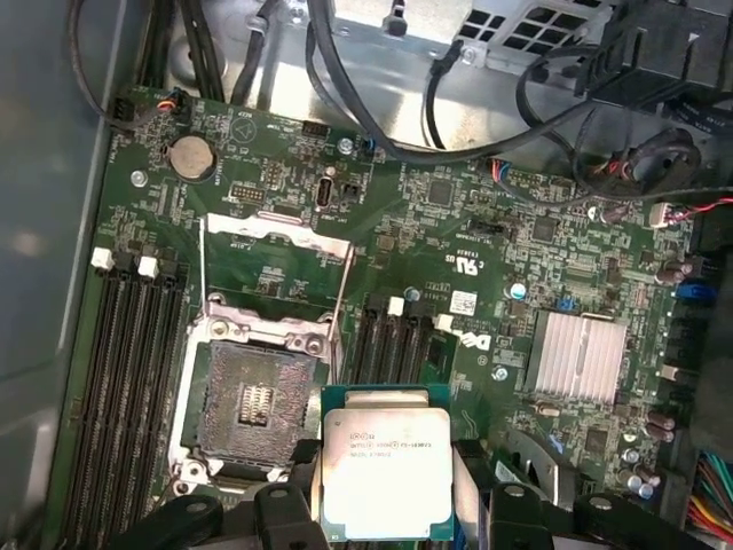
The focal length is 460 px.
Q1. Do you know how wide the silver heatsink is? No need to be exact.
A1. 2 in

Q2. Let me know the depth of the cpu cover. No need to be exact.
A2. 9 in

